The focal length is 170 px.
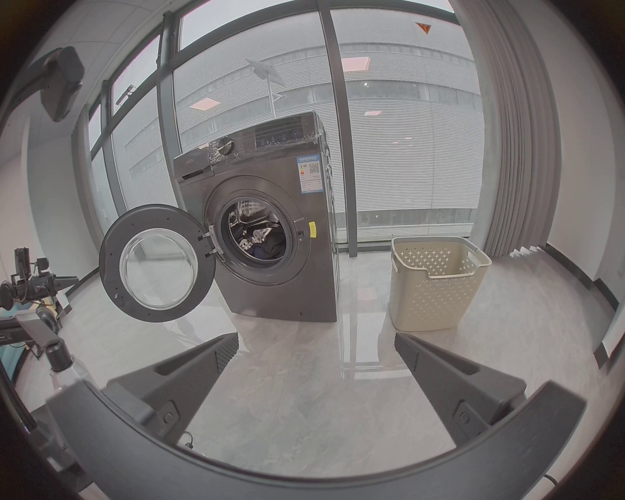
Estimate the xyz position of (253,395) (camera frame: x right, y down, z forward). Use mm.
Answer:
(-221, 543, 483)

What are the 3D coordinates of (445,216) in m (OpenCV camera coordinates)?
(1.076, -0.269, 1.141)

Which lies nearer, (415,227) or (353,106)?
(353,106)

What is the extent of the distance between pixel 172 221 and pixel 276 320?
0.653 meters

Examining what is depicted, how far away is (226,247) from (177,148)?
53.13 inches

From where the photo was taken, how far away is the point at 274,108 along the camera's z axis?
0.984 meters

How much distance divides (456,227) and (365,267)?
3.023 ft

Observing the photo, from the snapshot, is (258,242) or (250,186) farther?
(258,242)

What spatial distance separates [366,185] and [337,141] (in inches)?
14.43

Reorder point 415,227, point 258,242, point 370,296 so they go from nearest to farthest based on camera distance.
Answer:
1. point 258,242
2. point 370,296
3. point 415,227

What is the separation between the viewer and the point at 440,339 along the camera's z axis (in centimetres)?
56.7

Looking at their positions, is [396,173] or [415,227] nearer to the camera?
[396,173]

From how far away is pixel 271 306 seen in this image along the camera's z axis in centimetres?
77.1

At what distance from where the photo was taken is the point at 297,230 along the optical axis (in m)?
0.570

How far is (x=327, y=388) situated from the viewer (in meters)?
0.497

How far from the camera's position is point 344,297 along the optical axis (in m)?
0.916

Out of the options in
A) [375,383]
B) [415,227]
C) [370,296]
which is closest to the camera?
[375,383]

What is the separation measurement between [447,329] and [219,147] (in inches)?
45.39

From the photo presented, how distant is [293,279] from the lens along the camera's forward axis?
66.6 cm

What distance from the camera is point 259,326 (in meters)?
0.796

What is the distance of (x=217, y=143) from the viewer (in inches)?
18.02

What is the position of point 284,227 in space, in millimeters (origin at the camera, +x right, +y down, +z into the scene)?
(-95, -76, 568)

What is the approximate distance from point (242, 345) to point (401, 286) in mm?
736
